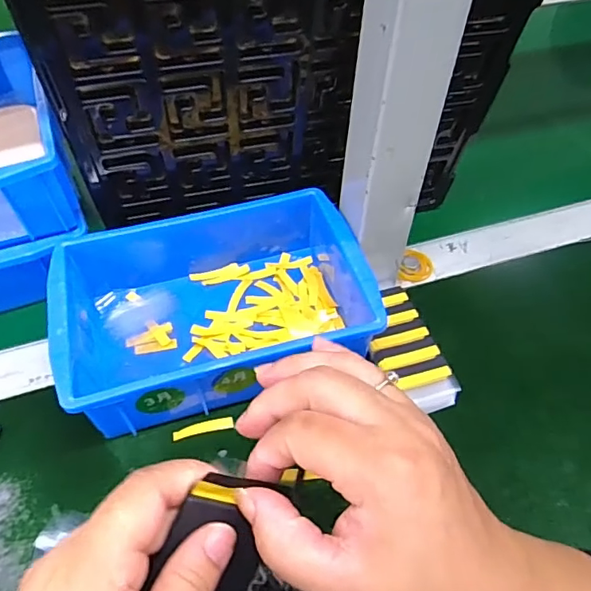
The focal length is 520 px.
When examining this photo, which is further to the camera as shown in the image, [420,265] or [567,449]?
[420,265]

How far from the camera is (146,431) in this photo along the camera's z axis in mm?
335

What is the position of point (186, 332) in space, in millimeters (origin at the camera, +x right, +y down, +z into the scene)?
(-79, 27, 374)

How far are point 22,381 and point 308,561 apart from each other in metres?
0.269

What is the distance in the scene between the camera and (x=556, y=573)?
193 millimetres

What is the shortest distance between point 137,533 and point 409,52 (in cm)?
24.6

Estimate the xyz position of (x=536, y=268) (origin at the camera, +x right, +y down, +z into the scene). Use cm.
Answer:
(19.9, -2.3, 42.6)

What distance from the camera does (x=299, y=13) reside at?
289 mm

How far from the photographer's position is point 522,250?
44.0 centimetres

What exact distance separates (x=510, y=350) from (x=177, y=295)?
0.825ft

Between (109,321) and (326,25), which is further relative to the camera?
(109,321)

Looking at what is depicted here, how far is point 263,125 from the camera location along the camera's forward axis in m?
0.347

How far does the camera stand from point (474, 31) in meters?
0.328

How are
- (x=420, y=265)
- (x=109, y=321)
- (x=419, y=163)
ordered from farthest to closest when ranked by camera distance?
(x=420, y=265), (x=109, y=321), (x=419, y=163)

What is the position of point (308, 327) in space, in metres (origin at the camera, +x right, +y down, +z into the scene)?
(0.009, 0.023, 0.369)

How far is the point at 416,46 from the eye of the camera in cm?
25.8

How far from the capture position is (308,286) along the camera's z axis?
15.60 inches

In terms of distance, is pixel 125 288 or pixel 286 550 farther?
pixel 125 288

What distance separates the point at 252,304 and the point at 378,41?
200 millimetres

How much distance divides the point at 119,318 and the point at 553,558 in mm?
307

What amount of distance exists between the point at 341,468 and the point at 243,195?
0.263 meters

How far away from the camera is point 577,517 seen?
30.6 cm

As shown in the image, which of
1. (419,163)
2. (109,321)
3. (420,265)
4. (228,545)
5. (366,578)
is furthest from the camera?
(420,265)
